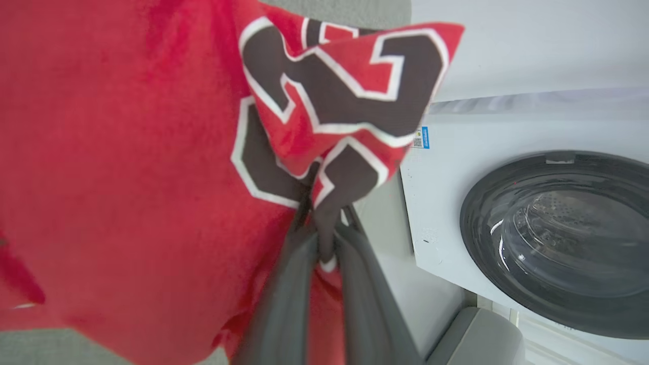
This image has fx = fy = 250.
Between the point at 530,34 and the point at 569,303, the one lying at greater depth is the point at 569,303.
Between the point at 460,85 and the point at 582,40, the distance is 241 mm.
In camera coordinates, the point at 560,136 has a depth of 448 mm.
The image puts the point at 460,85 at a depth of 634 mm.
The point at 582,40 is at a depth of 430 mm.
Along the camera's viewing axis, the point at 497,59 is 545 mm out.
The depth of the point at 596,307 is 541 mm.
